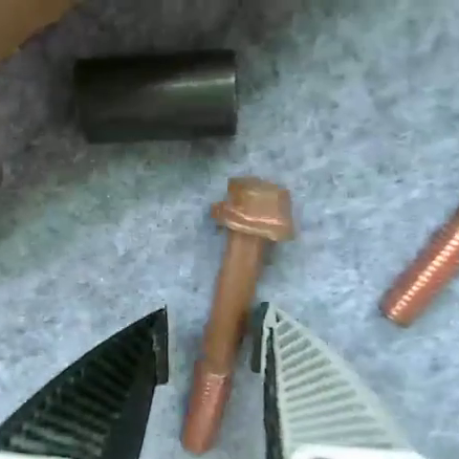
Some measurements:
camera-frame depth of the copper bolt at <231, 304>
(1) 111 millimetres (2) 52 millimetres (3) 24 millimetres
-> (1)
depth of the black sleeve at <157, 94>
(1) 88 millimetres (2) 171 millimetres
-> (1)
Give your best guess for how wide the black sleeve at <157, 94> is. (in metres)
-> 0.016 metres
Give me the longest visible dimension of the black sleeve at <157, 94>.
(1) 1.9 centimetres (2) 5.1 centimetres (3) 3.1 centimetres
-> (3)
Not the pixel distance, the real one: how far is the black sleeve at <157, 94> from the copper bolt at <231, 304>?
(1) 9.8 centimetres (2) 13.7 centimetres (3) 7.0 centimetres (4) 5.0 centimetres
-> (4)
